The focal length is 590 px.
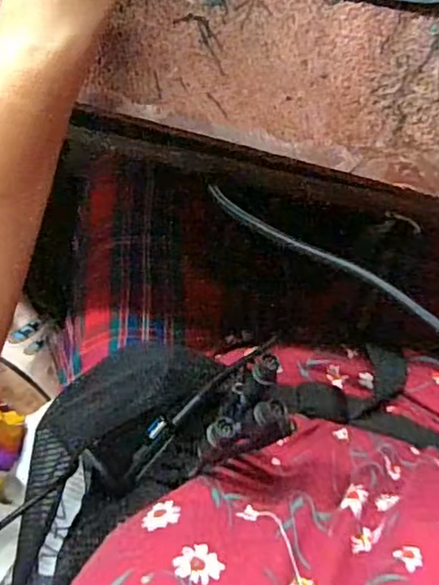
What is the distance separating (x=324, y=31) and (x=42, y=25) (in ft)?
0.486

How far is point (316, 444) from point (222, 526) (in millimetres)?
86

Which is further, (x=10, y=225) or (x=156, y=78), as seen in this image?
(x=156, y=78)

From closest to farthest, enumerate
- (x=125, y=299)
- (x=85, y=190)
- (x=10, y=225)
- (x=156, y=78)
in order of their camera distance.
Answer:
(x=10, y=225), (x=156, y=78), (x=125, y=299), (x=85, y=190)

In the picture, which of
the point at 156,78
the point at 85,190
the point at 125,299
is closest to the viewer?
the point at 156,78

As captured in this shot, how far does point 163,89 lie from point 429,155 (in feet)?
0.441

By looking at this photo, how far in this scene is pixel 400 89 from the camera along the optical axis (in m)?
0.287

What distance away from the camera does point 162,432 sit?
1.312ft

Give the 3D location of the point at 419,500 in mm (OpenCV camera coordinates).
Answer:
(86, 87, 301)

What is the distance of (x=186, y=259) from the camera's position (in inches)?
20.12

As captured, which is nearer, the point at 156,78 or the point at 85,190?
the point at 156,78

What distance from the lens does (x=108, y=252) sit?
526mm

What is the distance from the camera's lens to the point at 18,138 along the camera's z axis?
23.0cm

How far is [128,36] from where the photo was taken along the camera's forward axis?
11.05 inches

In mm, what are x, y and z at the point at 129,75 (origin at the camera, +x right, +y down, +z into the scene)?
(-46, -112, 283)

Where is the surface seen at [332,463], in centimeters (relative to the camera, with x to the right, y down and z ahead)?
(5.7, 8.4, 34.4)

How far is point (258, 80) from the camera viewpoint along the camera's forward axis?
0.285 metres

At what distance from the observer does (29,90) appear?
21.7 cm

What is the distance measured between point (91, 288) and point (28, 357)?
9.0cm

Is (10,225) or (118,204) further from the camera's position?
(118,204)

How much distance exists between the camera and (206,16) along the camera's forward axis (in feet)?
0.922

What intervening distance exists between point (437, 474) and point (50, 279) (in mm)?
367

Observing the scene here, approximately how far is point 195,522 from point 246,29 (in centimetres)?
23.4
